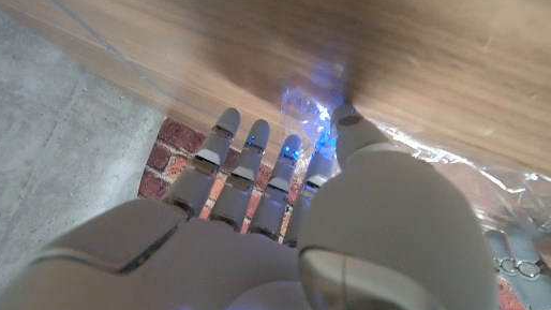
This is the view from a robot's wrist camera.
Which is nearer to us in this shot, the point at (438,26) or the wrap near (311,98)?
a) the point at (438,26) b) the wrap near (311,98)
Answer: a
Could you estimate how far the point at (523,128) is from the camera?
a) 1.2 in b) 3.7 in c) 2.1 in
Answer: b
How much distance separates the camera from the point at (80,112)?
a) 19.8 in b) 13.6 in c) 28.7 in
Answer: a
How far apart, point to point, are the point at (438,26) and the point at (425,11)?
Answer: 0.3 in
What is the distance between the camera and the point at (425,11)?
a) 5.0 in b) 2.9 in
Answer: b
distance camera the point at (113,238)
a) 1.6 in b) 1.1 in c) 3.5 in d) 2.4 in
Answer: d
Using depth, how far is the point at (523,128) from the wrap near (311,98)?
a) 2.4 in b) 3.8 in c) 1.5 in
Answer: b
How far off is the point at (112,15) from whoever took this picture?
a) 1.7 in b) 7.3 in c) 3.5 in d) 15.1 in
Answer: b
